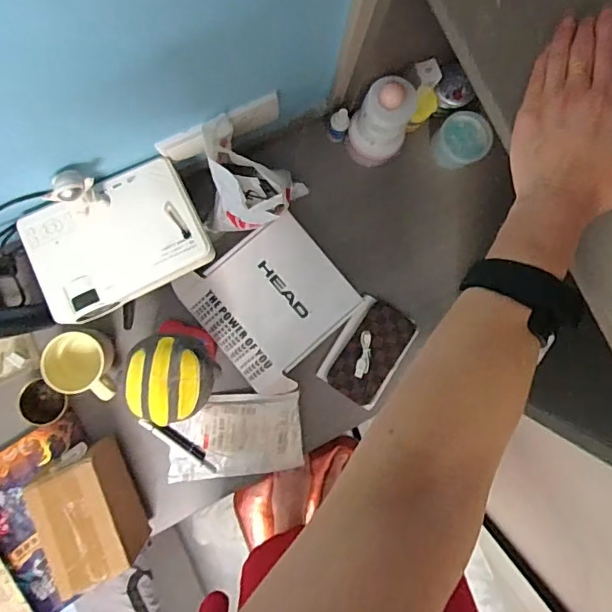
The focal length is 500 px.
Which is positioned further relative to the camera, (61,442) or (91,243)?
(61,442)

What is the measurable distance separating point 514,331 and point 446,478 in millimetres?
88

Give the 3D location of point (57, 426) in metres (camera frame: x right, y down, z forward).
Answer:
(-0.364, 0.165, 0.801)

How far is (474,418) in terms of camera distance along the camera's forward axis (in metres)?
0.27

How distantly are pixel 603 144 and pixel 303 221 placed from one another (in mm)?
564

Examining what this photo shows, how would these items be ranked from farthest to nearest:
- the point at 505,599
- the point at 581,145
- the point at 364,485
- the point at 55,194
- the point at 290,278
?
the point at 505,599 > the point at 290,278 > the point at 55,194 > the point at 581,145 > the point at 364,485

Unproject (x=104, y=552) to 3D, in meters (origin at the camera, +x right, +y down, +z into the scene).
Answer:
(-0.256, 0.302, 0.727)

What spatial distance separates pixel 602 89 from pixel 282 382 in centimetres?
59.5

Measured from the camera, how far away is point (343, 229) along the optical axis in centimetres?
85.2

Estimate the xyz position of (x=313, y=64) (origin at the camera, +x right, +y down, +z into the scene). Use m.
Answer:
(0.011, -0.375, 0.722)

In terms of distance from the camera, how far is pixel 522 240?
1.071 ft

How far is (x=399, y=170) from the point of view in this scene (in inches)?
32.35

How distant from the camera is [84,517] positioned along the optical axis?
0.72 m

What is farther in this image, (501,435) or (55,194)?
(55,194)

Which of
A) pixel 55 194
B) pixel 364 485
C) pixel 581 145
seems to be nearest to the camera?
pixel 364 485

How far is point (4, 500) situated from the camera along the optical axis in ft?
2.68

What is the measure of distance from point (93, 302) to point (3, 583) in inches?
19.09

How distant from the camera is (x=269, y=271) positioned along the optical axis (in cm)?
76.3

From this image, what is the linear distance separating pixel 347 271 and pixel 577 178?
552 mm

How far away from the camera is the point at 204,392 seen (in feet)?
2.14

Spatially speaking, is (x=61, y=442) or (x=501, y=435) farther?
(x=61, y=442)

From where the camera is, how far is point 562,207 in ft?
1.06

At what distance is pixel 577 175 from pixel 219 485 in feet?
2.35
